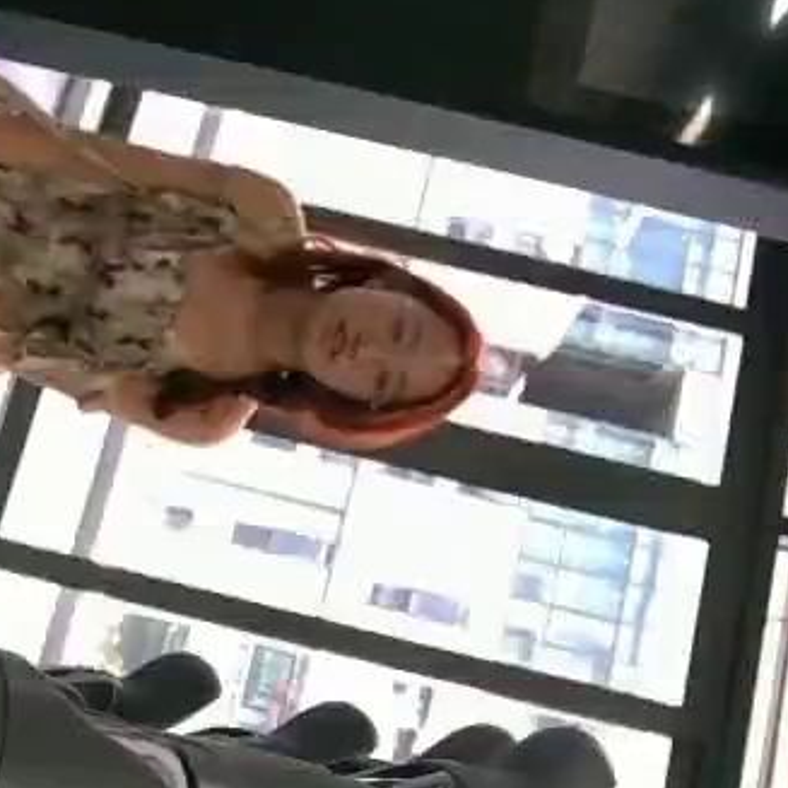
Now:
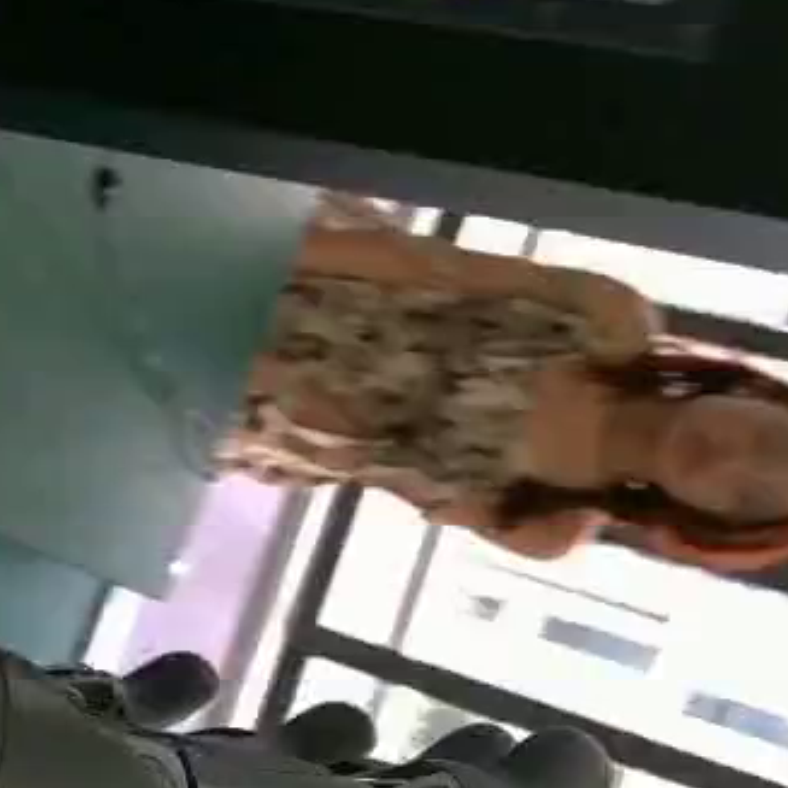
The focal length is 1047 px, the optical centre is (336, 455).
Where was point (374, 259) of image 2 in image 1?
[19, 145]
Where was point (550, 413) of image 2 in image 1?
[203, 304]
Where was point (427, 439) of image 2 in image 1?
[82, 331]
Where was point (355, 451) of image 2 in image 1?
[8, 344]
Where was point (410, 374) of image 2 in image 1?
[64, 266]
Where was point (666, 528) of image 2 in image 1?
[310, 413]
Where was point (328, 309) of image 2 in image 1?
out of view
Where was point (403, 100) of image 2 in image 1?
out of view
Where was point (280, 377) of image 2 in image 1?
out of view
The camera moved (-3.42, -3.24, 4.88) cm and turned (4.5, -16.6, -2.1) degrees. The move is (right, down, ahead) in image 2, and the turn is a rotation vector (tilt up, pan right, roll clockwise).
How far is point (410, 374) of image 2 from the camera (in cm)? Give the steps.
In image 1: (64, 266)
Lens distortion: small
With the camera's turn undone = (64, 266) rotated by (-4.5, 16.6, 2.1) degrees = (380, 351)
Disparity in x = 380 - 410 = -30 px
Pixels from centre = 380 - 336 = 44 px
Depth = (focal length × move right - pixels from centre × move ahead) / disparity = (1047 × (-3.42) - 44 × 4.88) / (-30) = (-3580.74 - 214.72) / (-30) = -3795.46 / (-30) = 126.5 cm
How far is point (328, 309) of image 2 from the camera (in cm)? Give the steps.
In image 1: out of view, so can't triangulate
Depth by eye ≈ 128.3 cm
